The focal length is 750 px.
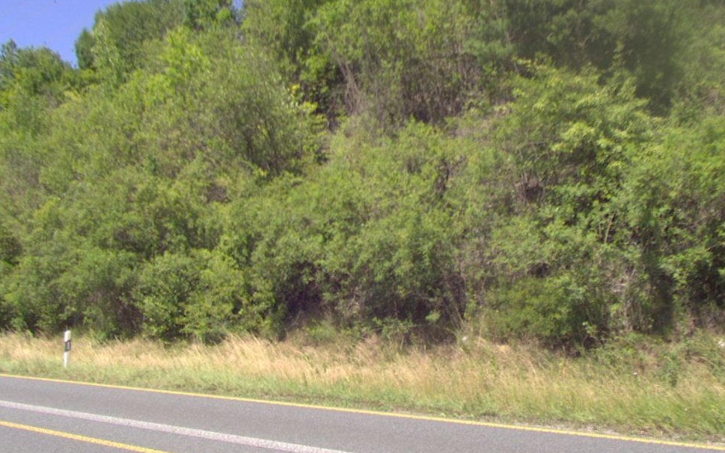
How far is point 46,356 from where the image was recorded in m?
18.9

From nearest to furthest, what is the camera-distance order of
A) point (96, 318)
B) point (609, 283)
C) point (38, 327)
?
point (609, 283) → point (96, 318) → point (38, 327)

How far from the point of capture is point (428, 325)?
1514cm

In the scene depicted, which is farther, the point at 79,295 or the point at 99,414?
the point at 79,295

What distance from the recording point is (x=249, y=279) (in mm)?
18041

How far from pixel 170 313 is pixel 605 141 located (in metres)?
11.0

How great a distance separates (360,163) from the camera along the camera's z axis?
19990 millimetres

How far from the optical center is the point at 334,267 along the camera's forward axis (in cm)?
1545

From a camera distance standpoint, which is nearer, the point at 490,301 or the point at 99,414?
the point at 99,414

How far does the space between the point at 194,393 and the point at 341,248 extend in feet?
13.8

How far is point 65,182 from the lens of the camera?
25631 millimetres

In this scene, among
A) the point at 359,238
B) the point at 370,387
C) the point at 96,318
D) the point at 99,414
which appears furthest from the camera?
the point at 96,318

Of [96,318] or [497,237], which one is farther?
[96,318]

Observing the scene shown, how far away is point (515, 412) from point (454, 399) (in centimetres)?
105

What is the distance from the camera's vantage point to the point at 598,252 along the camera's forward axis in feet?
42.2

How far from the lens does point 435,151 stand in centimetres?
1755

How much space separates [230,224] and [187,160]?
6183 mm

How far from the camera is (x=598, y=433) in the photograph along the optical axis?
8468 millimetres

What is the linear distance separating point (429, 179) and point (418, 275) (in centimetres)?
351

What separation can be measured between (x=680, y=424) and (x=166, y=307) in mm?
13186

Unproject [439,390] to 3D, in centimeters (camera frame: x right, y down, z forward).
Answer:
(118, 244, 1140)

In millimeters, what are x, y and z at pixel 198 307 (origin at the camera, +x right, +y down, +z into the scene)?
(-4159, 1983, 18728)

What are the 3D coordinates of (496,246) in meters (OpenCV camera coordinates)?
(2.40, 0.36, 13.78)
